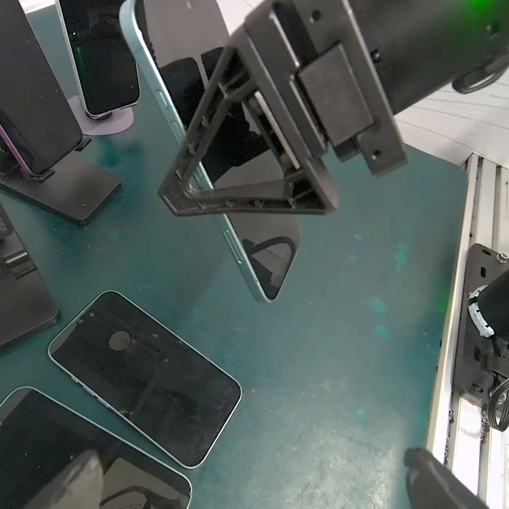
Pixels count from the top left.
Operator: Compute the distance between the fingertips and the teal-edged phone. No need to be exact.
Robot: 16 cm
